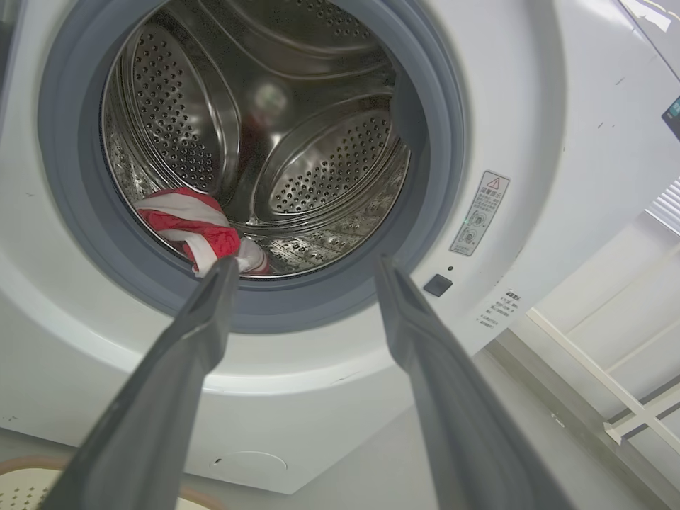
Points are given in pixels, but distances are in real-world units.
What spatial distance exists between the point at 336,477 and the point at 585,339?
2.16 meters

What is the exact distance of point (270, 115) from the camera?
61.2 centimetres

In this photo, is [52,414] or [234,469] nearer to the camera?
[52,414]

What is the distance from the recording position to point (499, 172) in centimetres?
30.5

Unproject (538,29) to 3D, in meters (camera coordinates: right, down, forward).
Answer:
(0.135, -0.154, 0.238)

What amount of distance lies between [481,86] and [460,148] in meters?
0.05

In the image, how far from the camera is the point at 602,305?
2.19m

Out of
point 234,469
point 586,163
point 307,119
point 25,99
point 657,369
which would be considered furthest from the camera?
point 657,369

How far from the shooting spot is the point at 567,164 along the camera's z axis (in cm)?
28.8

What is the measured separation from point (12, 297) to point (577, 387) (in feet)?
8.66

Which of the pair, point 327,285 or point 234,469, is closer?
point 327,285

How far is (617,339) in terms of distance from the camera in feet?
7.11

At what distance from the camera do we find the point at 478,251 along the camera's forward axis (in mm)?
351

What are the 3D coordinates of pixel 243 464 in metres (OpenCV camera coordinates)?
(-0.140, 0.303, 0.496)

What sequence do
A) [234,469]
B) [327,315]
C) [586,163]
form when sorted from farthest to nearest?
[234,469] > [327,315] > [586,163]

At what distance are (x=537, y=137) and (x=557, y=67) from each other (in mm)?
52

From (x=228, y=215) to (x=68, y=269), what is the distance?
414 mm

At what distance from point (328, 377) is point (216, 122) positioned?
18.72 inches

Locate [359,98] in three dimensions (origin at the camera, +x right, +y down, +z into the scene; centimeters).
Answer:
(3.3, -27.9, 61.5)

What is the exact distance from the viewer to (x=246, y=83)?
57.4cm

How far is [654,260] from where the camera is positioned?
2050 millimetres

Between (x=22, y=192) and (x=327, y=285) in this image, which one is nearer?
(x=22, y=192)

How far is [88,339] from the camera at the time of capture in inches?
13.42
